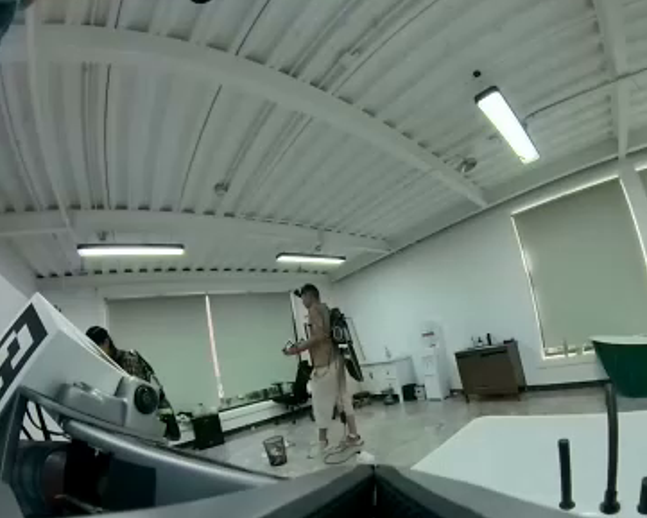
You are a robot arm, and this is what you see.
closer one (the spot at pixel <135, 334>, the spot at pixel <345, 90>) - the spot at pixel <345, 90>
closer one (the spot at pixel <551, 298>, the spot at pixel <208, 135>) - the spot at pixel <208, 135>
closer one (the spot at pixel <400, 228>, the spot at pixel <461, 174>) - the spot at pixel <461, 174>
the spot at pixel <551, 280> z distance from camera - 2.77 m
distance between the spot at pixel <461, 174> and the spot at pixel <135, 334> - 5.32 m
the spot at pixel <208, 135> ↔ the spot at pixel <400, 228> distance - 3.15 m
